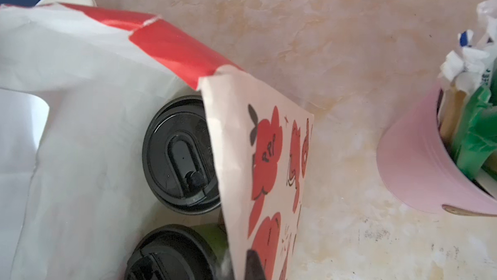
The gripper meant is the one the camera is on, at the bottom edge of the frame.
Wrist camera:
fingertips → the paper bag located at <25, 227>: 13.7 centimetres.
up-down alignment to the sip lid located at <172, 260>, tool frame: Down 10.8 centimetres.
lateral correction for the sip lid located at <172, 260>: Left 4.9 centimetres.
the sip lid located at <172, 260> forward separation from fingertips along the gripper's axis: 8.0 centimetres.
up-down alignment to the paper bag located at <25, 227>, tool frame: Down 4.2 centimetres.
